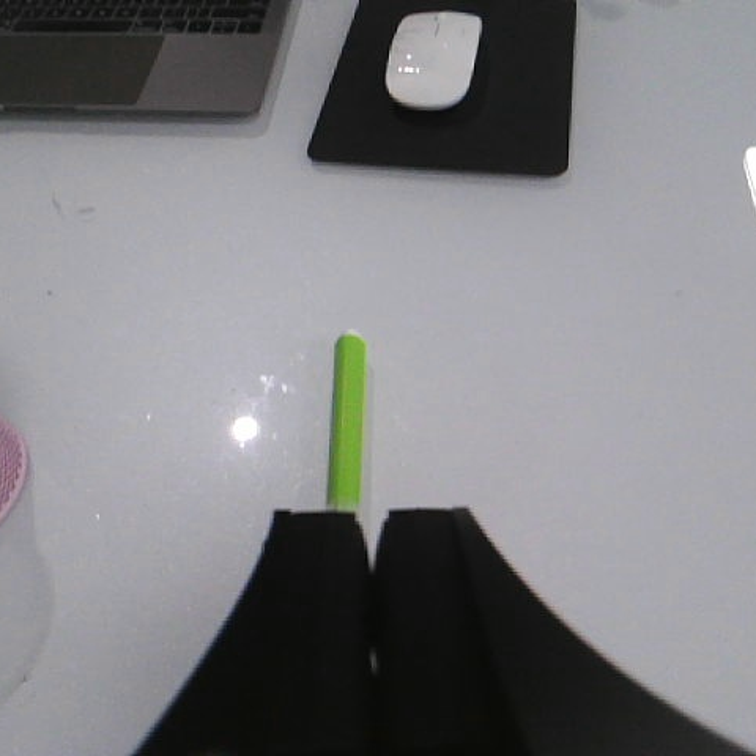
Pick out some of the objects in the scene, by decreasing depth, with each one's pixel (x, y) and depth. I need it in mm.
1. white computer mouse: [430, 57]; 517 mm
2. black mouse pad: [514, 117]; 508 mm
3. green marker: [350, 363]; 386 mm

